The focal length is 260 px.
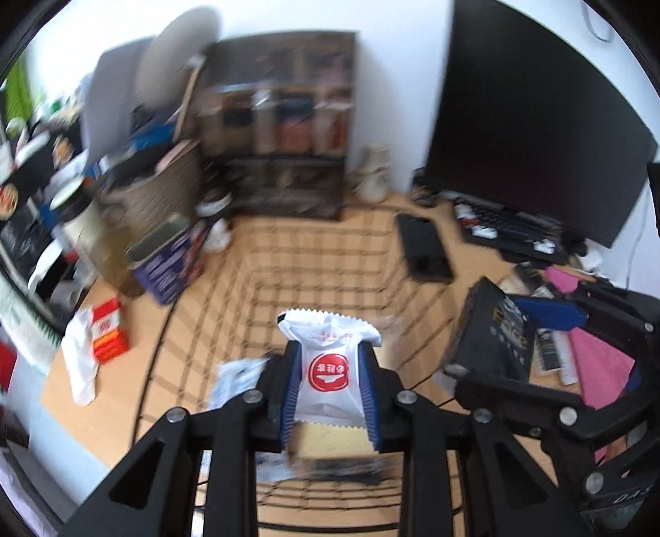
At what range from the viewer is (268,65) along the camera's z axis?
0.275 meters

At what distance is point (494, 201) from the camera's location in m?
0.345

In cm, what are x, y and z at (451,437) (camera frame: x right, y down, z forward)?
(3.9, 5.2, 6.0)

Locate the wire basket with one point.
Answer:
(322, 275)

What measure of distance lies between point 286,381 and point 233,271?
0.291 m

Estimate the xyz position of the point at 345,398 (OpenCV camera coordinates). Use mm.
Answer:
(8, 63, 114)

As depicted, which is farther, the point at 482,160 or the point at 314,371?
the point at 482,160

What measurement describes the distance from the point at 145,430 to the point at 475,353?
317mm

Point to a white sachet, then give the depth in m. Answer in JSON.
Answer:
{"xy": [328, 364], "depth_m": 0.119}

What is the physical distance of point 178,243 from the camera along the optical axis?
0.277 metres

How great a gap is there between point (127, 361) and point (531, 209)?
2.165 feet

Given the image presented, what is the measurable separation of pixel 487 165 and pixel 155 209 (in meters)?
0.488

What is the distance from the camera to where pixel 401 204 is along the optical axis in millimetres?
492

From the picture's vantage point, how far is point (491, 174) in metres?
0.314

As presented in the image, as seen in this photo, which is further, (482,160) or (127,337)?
(482,160)

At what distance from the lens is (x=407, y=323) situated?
0.997 ft

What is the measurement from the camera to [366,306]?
31.9cm

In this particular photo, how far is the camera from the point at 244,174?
37.7 cm

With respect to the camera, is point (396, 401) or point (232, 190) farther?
point (232, 190)
